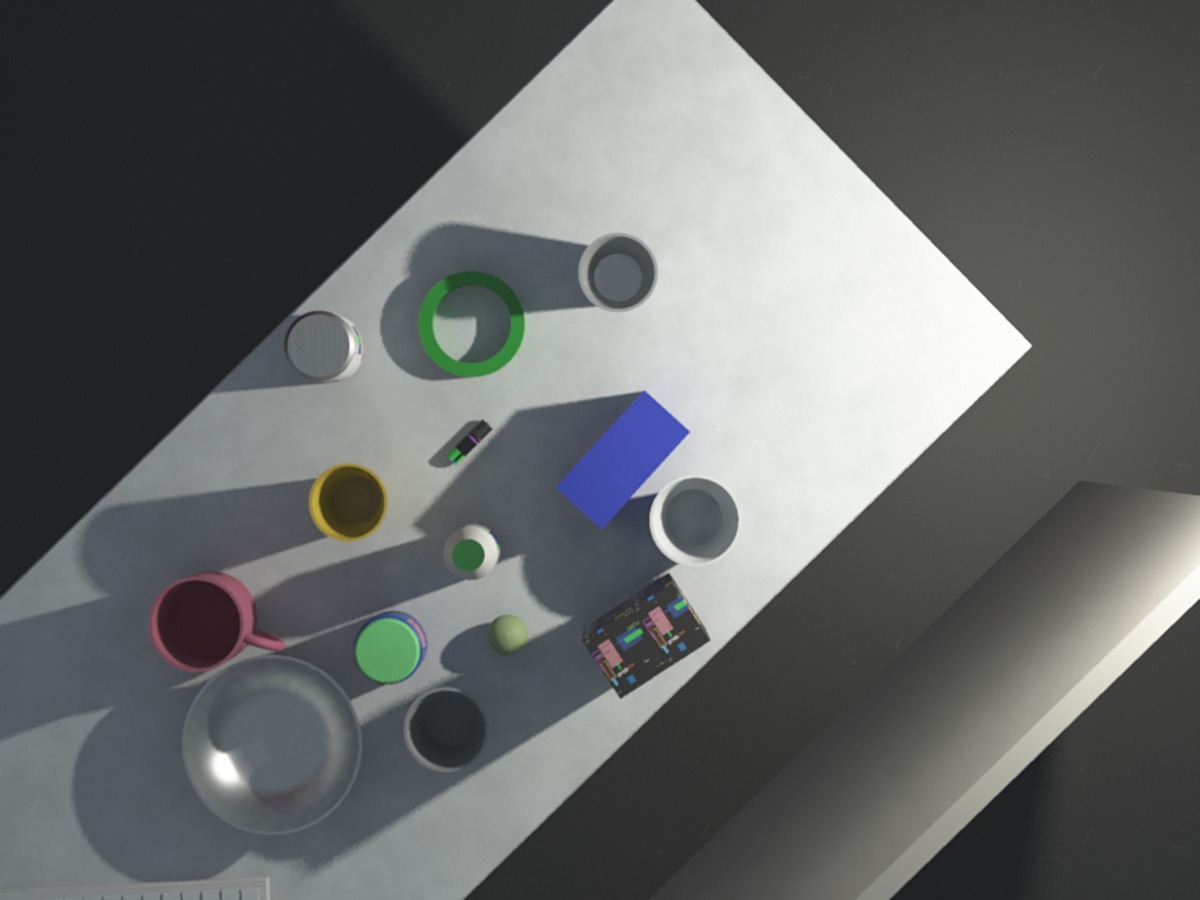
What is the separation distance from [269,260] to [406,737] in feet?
3.23

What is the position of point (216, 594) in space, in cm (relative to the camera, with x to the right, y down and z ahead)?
(-37.1, 14.0, 306.5)

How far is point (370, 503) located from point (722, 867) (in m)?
0.72

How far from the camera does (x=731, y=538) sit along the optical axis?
9.809 feet

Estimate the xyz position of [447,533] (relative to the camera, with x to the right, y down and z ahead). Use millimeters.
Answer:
(-148, 81, 3068)

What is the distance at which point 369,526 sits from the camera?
3.01 m

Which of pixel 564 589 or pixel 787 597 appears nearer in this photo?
pixel 564 589

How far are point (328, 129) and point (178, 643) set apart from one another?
93.4 centimetres

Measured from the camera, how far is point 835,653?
380.3cm

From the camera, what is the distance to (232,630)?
3065 millimetres

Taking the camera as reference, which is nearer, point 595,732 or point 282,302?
point 595,732

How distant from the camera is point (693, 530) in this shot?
120.58 inches

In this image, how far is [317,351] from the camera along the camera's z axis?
2945 millimetres

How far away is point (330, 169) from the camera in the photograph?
380.0cm

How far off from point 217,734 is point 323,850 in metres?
0.15

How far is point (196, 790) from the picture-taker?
118.87 inches
